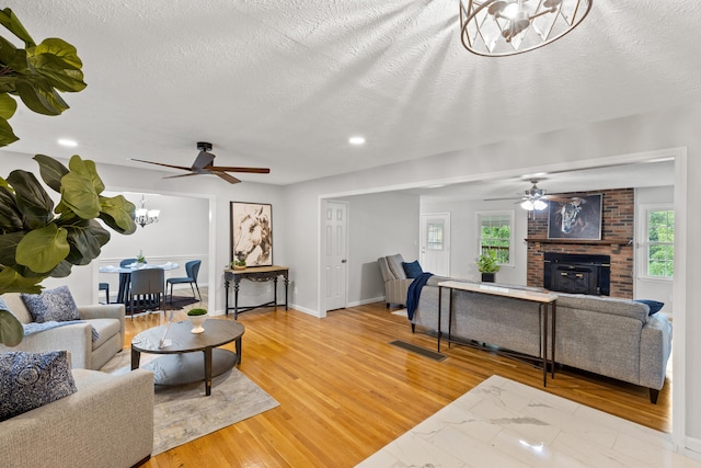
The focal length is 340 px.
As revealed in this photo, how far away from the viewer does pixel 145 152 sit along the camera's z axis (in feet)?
12.5

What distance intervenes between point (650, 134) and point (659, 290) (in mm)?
5056

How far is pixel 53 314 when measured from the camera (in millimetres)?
3281

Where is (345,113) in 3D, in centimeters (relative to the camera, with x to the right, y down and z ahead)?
(-4, -93, 259)

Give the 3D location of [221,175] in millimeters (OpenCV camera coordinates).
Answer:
(-1299, -586, 3402)

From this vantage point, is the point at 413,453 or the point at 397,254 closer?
the point at 413,453

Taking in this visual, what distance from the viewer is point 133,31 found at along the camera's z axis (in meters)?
1.54

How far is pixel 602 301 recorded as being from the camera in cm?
312

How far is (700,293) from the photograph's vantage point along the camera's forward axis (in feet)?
7.30

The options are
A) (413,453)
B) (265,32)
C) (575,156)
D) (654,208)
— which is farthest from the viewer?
(654,208)

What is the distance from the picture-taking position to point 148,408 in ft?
6.80

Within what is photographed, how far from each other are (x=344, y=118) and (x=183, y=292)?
6748mm

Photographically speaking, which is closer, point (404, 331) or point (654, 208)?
point (404, 331)

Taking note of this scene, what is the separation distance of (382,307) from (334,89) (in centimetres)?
477

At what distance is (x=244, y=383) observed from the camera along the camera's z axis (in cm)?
315

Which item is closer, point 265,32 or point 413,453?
point 265,32

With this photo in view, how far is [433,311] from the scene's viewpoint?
439 centimetres

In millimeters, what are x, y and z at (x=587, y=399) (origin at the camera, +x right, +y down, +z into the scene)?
(2037, 1421, 2895)

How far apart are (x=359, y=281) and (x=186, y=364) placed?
3.67 metres

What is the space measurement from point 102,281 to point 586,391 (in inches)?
332

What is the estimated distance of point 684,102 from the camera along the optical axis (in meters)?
2.27

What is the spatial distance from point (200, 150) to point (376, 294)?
4.44 meters

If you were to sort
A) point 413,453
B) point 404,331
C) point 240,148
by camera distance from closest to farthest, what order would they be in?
1. point 413,453
2. point 240,148
3. point 404,331
